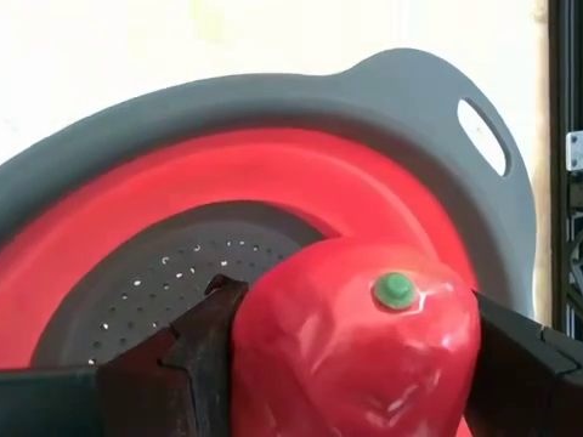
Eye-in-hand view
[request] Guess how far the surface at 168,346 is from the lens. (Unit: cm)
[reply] 6.8 centimetres
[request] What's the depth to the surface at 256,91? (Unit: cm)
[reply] 8.8 centimetres
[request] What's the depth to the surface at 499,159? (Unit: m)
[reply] 0.131 metres
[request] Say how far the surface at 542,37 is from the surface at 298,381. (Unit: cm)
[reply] 59.9 centimetres
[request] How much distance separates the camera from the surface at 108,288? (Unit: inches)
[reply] 5.4 inches
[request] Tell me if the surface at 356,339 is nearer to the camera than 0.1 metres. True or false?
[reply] true
